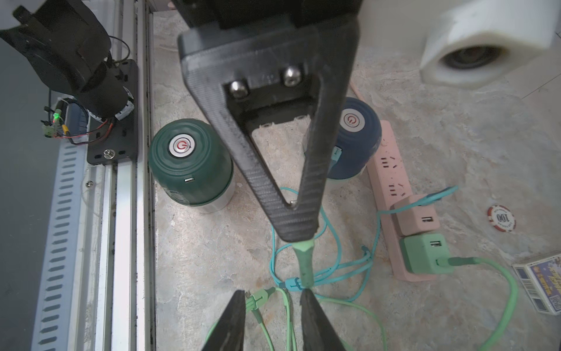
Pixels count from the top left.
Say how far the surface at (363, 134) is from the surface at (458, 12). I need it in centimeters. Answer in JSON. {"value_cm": 13.6}
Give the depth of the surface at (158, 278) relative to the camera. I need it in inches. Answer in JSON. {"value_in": 10.6}
